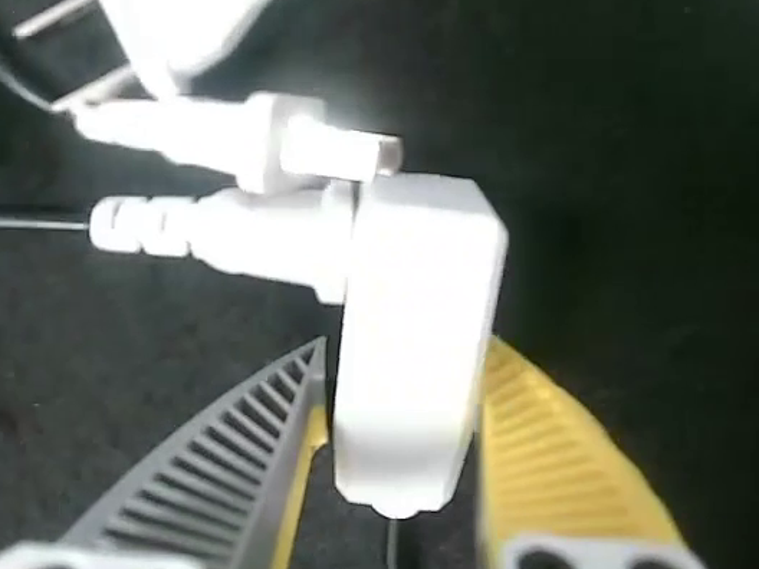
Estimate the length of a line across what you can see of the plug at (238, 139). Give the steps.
True size ≈ 1.2 cm
Opposite edges: (238, 104), (238, 186)
Size in pixels = 186 − 104 = 82 px
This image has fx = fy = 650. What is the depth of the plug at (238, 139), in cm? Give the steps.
Depth = focal length × true size / size in pixels = 650 × 1.2 / 82 = 9.5 cm
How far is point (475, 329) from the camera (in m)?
0.10
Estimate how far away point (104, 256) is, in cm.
12.4
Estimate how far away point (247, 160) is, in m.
0.10
